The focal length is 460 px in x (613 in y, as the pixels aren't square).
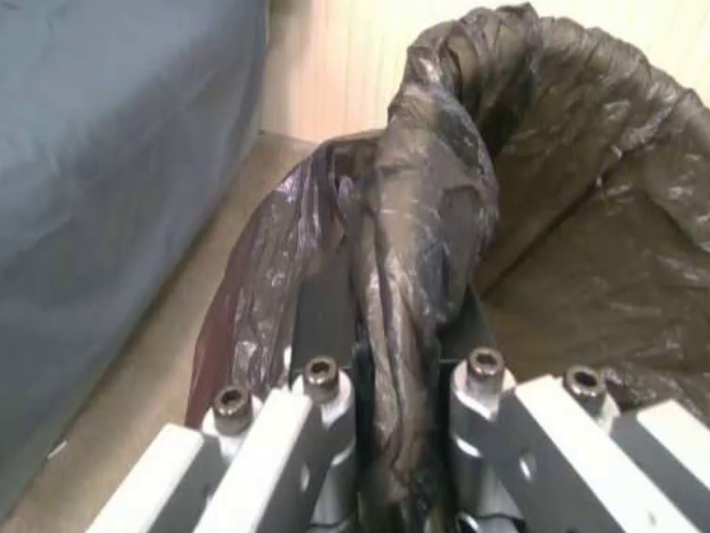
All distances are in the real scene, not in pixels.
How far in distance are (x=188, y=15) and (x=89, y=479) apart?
46.7cm

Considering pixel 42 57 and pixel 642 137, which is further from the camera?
pixel 42 57

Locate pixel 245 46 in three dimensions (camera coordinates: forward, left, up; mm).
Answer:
(733, 181, 269)

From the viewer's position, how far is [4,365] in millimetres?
357

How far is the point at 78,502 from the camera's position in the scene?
0.49 metres

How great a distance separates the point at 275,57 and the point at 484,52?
82.3 centimetres

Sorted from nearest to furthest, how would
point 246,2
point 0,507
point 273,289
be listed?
1. point 273,289
2. point 0,507
3. point 246,2

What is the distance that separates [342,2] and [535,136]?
720 mm

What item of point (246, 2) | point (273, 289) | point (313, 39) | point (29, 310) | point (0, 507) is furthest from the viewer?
point (313, 39)

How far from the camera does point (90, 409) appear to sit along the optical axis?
0.57 meters

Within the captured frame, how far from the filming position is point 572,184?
0.718ft

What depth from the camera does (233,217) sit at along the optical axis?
2.736ft

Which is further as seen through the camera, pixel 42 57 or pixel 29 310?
pixel 42 57

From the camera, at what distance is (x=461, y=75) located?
176 mm

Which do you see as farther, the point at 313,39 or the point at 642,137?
the point at 313,39

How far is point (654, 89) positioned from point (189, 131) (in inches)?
20.88

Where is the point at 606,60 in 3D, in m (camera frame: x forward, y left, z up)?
(0.200, -0.109, 0.067)

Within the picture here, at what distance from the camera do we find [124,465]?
1.739 feet

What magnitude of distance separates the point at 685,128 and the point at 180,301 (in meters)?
0.65

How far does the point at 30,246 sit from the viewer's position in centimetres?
36.6

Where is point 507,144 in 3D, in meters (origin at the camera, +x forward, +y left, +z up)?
(0.210, -0.069, 0.041)

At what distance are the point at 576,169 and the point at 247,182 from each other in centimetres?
76.7

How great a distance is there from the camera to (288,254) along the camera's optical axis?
0.17 meters
